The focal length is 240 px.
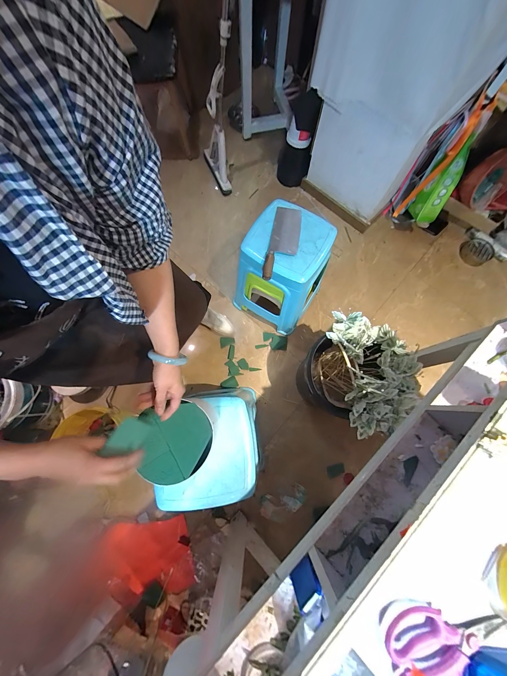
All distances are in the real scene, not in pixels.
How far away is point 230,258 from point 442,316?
1.142 m

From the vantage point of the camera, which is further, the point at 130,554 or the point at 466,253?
the point at 466,253

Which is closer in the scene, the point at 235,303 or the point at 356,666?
the point at 356,666

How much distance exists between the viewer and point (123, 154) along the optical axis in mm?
204

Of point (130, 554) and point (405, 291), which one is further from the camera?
point (405, 291)

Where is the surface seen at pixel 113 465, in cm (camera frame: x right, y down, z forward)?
(-21.0, 19.1, 36.3)

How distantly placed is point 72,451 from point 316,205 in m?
1.498

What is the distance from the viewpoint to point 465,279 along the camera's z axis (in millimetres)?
1340

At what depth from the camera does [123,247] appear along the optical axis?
284mm

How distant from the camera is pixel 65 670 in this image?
0.590 metres

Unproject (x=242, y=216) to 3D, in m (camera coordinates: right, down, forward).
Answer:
(-0.061, -0.677, 1.355)

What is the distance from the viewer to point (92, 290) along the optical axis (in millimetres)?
191

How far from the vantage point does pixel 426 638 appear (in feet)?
0.972

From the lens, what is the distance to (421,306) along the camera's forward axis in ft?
4.091

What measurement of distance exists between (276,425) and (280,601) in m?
0.664

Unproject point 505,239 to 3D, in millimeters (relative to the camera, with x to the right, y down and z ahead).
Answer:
(1313, -511, 1261)

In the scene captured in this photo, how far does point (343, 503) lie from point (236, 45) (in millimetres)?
2077

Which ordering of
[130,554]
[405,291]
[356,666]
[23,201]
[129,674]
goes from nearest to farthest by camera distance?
[23,201] → [356,666] → [129,674] → [130,554] → [405,291]

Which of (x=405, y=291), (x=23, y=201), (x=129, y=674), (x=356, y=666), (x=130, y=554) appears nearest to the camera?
(x=23, y=201)

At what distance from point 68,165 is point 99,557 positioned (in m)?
1.236

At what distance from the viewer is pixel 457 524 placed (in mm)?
352

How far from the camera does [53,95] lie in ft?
0.426

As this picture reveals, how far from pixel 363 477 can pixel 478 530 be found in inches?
7.52
